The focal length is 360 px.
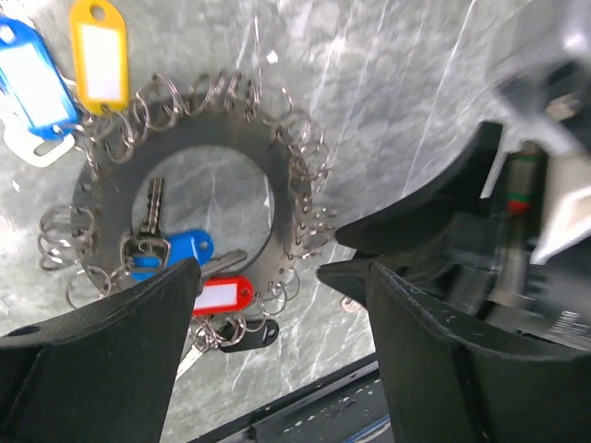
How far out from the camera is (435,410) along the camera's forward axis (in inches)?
2.99

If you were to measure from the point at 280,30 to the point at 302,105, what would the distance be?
0.043 m

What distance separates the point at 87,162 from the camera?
0.569 ft

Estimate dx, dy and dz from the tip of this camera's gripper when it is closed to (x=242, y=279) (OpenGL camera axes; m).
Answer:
(-0.028, -0.018, -0.086)

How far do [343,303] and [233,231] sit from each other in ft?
0.401

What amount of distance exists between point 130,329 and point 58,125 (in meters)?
0.118

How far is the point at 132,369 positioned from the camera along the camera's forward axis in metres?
0.093

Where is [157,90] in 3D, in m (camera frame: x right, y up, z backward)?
(-0.068, 0.066, -0.179)

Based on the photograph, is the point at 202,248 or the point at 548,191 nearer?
the point at 548,191

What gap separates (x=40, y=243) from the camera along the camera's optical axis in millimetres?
175

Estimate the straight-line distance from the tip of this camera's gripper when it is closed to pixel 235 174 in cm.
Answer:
8.5

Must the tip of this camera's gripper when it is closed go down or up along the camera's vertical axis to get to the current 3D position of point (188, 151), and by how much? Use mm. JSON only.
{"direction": "up", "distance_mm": 57}

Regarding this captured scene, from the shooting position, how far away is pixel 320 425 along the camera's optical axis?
1.097 ft

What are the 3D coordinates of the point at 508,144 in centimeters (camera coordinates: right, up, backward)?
(20.5, 7.6, -34.3)

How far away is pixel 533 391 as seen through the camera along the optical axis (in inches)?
1.96

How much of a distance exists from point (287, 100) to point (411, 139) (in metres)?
0.112

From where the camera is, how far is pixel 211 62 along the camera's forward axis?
187mm

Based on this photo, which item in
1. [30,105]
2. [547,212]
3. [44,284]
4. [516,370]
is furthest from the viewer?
[44,284]

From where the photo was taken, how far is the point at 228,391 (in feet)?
0.875

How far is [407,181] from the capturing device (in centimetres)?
28.8

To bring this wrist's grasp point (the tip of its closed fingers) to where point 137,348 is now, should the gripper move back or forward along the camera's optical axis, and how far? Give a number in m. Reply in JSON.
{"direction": "back", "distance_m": 0.054}

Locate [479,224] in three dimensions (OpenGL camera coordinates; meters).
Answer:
(0.065, 0.000, -0.127)

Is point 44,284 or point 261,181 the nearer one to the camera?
point 44,284

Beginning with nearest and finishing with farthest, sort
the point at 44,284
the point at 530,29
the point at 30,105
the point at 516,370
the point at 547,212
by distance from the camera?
the point at 516,370 → the point at 530,29 → the point at 547,212 → the point at 30,105 → the point at 44,284

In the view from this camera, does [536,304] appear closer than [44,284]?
Yes

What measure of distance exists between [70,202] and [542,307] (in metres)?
0.214

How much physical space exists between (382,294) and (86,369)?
0.088m
